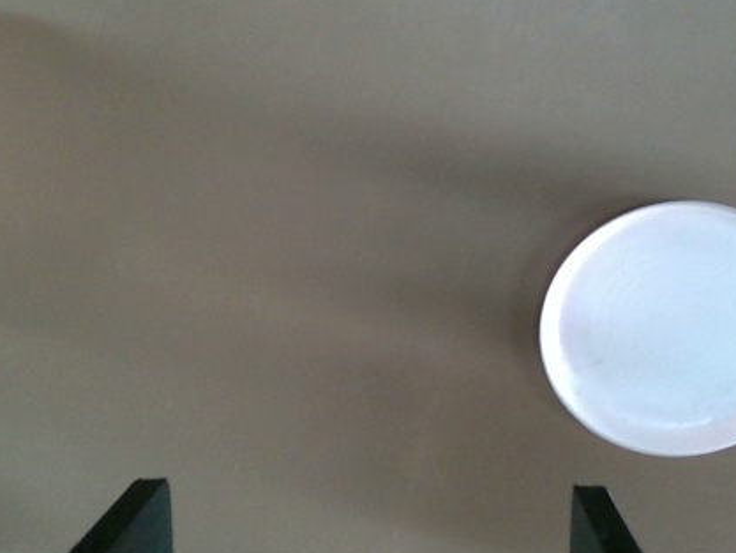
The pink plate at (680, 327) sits 0.467 metres from the camera.
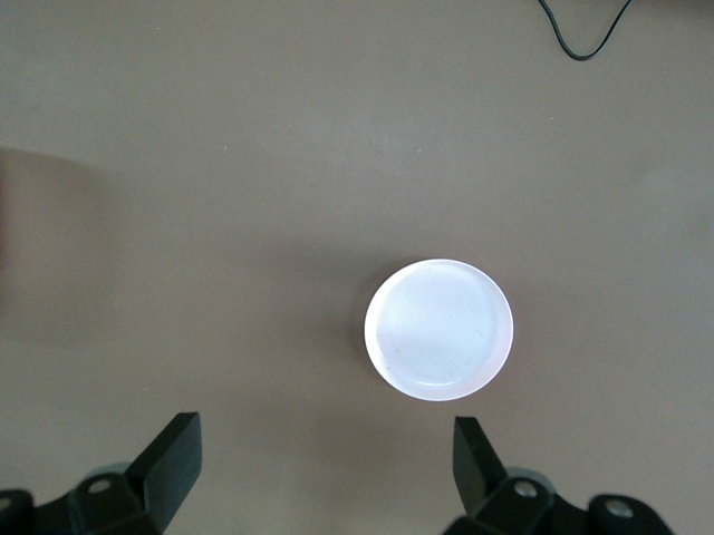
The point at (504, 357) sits 0.547 metres from the camera.
